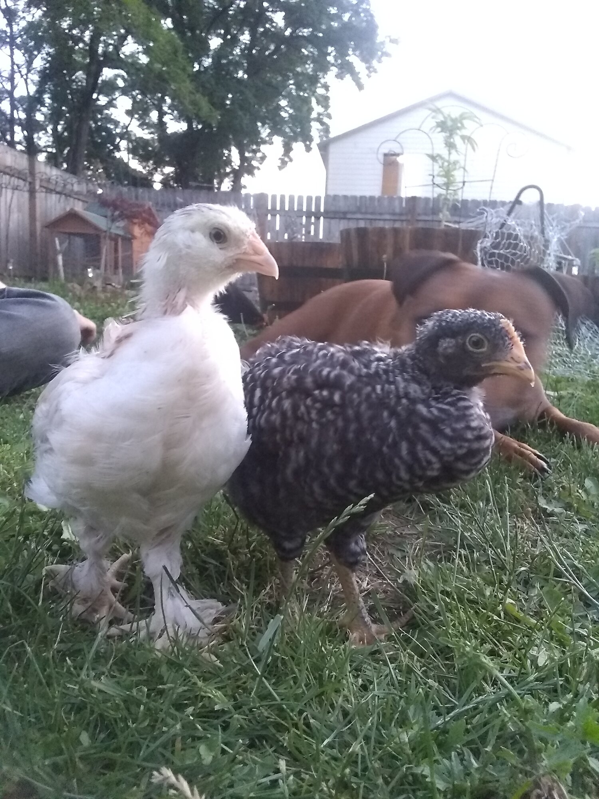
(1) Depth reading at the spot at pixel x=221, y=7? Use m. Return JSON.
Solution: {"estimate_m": 3.80}
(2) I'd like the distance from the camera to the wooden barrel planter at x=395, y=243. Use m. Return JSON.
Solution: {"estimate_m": 3.40}
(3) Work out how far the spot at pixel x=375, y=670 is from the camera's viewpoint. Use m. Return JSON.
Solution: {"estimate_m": 1.66}
